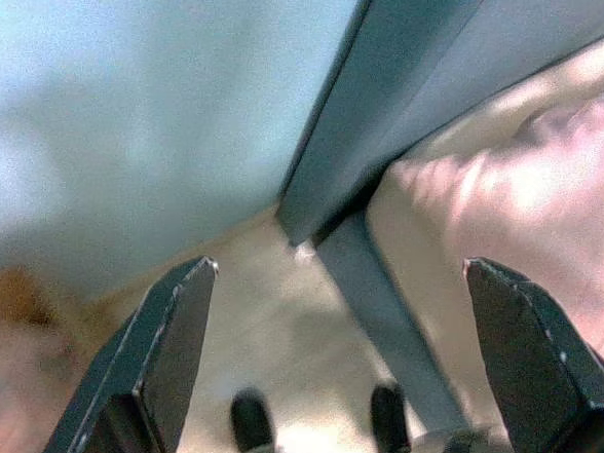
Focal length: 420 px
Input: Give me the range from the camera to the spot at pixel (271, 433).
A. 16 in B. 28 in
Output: B
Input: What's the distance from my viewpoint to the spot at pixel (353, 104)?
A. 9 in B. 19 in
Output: B
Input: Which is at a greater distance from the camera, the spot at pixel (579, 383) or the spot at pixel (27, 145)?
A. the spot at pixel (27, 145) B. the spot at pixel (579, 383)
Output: A
